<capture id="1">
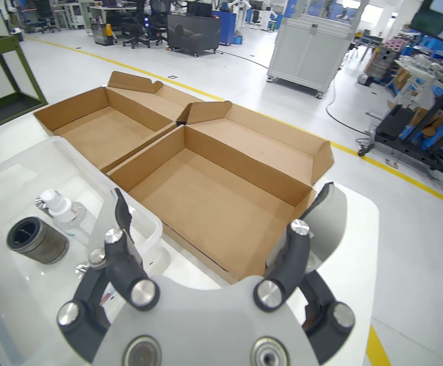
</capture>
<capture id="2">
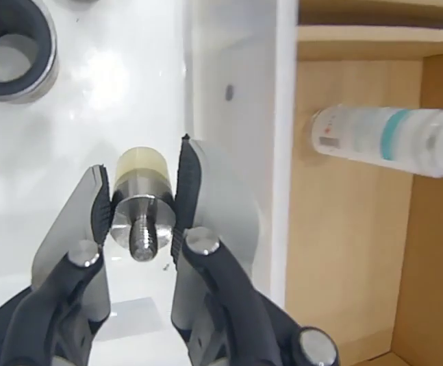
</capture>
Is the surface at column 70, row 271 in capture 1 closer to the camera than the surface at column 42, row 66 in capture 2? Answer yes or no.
No.

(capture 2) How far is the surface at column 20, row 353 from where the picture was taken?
Approximately 5.8cm.

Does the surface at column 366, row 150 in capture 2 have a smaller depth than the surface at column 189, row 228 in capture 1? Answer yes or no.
Yes.

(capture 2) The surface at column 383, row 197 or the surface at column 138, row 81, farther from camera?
The surface at column 383, row 197.

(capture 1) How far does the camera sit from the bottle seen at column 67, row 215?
Approximately 19.6cm.

